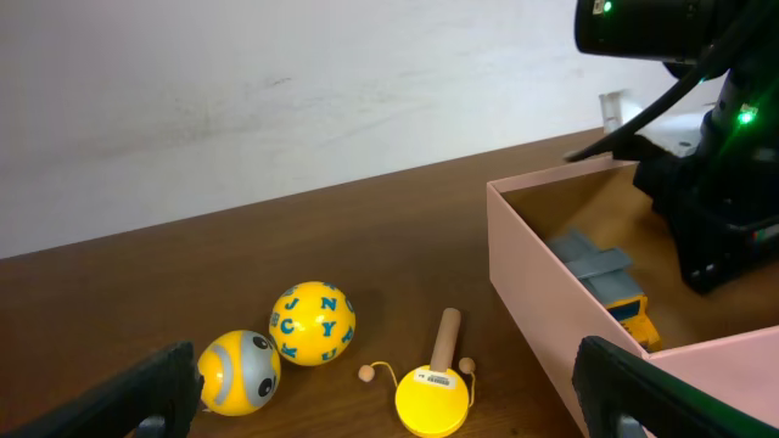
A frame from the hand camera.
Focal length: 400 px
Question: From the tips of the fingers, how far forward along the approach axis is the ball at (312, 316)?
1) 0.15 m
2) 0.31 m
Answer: 1

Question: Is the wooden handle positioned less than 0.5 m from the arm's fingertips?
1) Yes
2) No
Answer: 1

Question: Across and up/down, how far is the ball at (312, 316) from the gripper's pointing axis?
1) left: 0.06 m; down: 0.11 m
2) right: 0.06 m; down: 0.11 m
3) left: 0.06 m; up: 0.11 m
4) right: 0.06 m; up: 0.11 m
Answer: 1

